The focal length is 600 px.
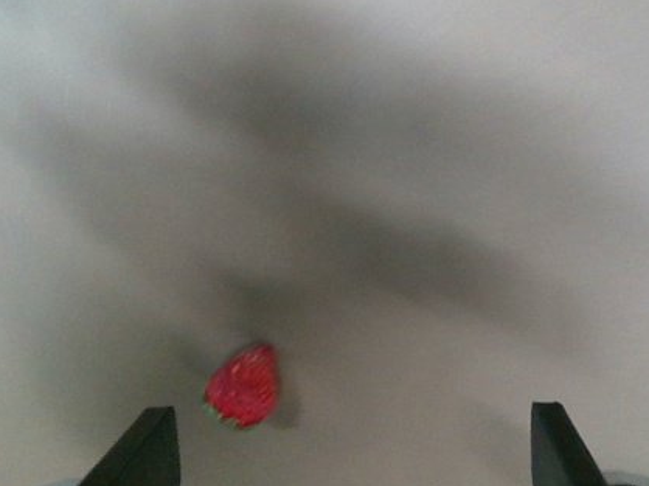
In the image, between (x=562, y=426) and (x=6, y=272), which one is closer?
(x=562, y=426)

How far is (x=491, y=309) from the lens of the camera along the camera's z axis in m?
0.240

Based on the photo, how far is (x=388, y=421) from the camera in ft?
0.881

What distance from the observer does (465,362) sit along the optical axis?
249 mm

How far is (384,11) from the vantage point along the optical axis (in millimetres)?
243

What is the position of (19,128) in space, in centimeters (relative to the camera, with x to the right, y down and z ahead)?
(-16.8, -6.4, 34.9)

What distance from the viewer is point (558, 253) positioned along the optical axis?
22.5cm

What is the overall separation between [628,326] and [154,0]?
0.855 ft

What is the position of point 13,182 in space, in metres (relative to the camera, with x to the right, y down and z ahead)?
(-0.173, -0.035, 0.356)

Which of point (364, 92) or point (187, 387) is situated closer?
point (364, 92)

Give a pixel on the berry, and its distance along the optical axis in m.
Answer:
[244, 382], 0.282 m

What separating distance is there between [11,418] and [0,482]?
1.63 inches

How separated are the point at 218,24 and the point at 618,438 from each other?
0.247 meters

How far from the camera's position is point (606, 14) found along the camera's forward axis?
8.05 inches

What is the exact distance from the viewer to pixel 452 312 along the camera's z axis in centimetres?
24.7

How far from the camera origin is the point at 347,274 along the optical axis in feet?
0.873

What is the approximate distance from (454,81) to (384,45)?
0.034 metres

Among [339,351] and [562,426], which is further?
[339,351]
